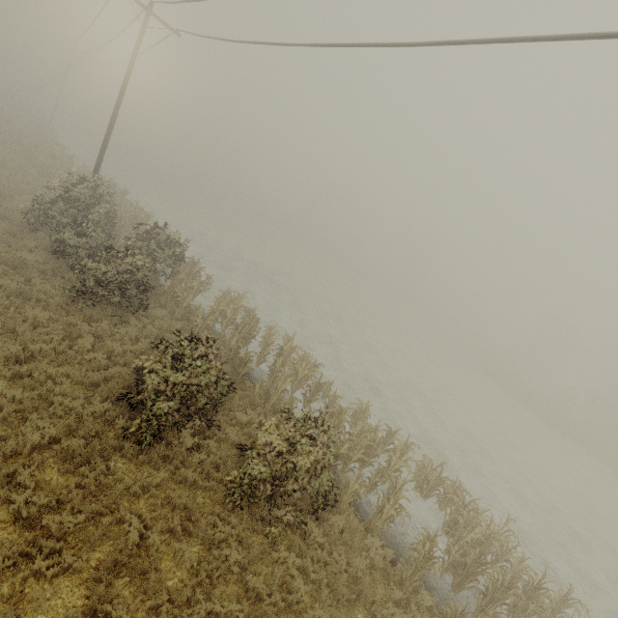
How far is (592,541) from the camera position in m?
15.6

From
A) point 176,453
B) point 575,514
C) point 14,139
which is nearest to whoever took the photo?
point 176,453

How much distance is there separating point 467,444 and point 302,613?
15.9 m

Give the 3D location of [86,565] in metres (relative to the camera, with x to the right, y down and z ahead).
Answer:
(-4.09, 4.71, 5.68)

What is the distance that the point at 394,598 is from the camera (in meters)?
7.53

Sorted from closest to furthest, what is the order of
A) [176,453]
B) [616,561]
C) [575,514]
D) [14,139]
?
[176,453] < [616,561] < [575,514] < [14,139]

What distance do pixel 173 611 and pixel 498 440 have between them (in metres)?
23.0

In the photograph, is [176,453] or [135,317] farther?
[135,317]

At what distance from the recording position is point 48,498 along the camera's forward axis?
19.2 ft

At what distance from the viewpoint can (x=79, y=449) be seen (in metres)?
6.95

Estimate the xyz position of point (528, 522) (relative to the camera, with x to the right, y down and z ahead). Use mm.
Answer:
(10153, 9885, 14281)

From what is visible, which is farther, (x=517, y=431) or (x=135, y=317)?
(x=517, y=431)

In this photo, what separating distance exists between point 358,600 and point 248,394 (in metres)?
6.83

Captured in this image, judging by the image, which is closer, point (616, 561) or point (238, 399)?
point (238, 399)

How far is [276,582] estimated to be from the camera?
6496 millimetres
